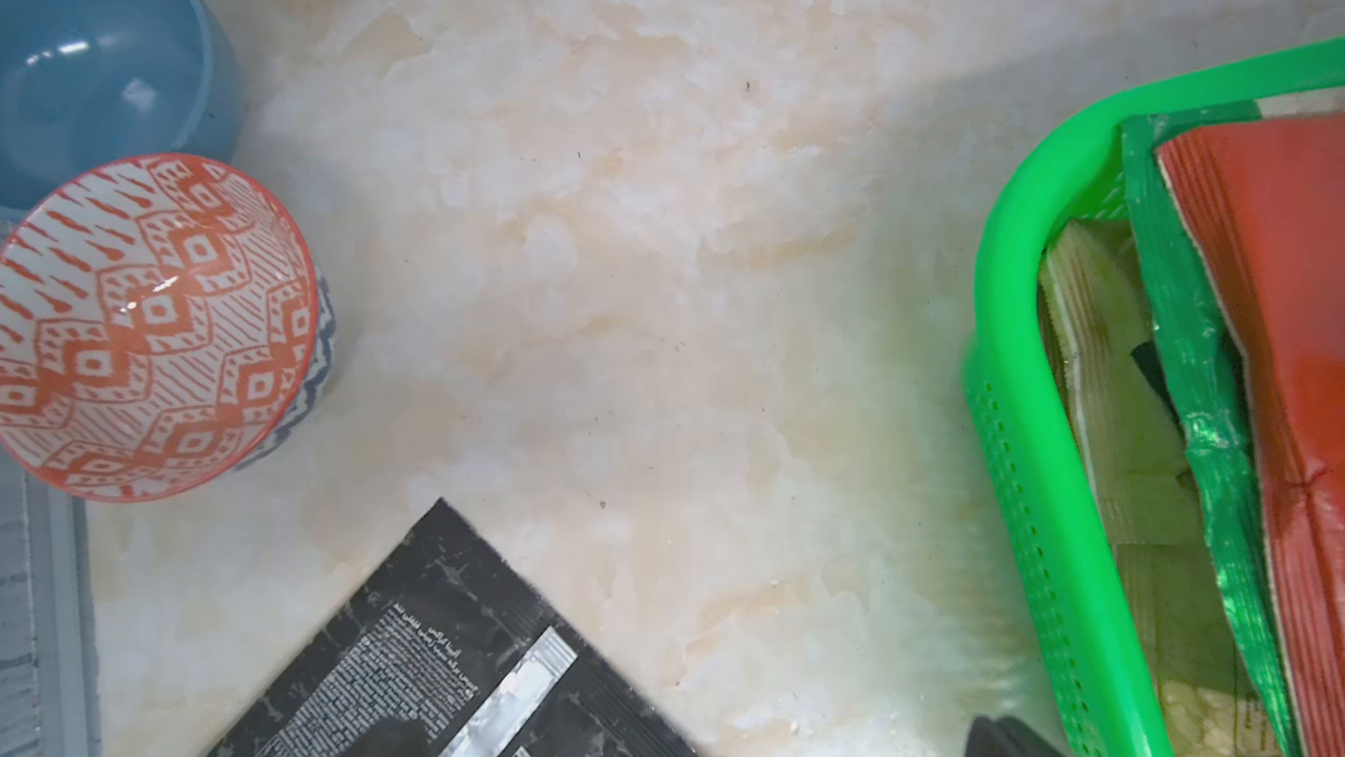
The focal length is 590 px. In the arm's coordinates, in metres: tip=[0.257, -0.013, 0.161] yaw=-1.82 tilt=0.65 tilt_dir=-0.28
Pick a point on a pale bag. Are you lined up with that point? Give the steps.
Pale bag: pixel (1120, 389)
Going straight down, the gripper lands at: (669, 602)
Error right in the image ≈ 0.153 m
Error up in the image ≈ 0.072 m
Image right, in the arm's axes = (cos(yaw), sin(yaw)) = (cos(-1.82), sin(-1.82)) = (-0.247, -0.969)
Image up, in the arm's axes = (-sin(yaw), cos(yaw)) = (0.969, -0.247)
Move = error right · image right + error up · image up = 0.153 · (-0.247, -0.969) + 0.072 · (0.969, -0.247) = (0.032, -0.166) m
New position = tip + move = (0.257, -0.013) + (0.032, -0.166) = (0.289, -0.179) m
Distance to move = √(0.032² + (-0.166)²) = 0.169 m
Lined up (within 0.02 m)? 0.169 ≥ 0.02, so no
